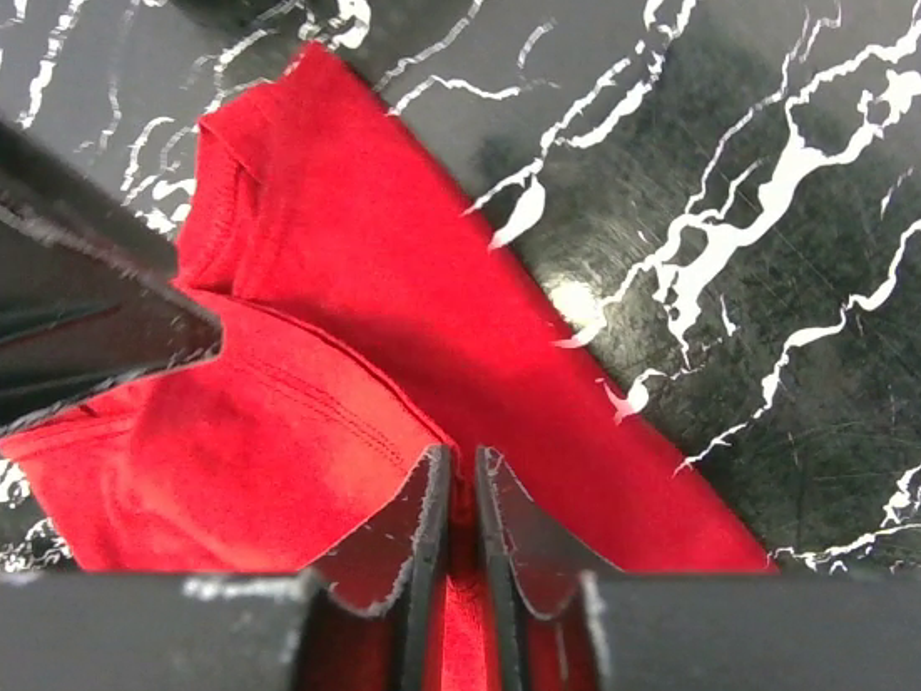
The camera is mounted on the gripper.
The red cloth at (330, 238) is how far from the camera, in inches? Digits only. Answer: 9.2
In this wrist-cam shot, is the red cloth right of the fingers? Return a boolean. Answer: False
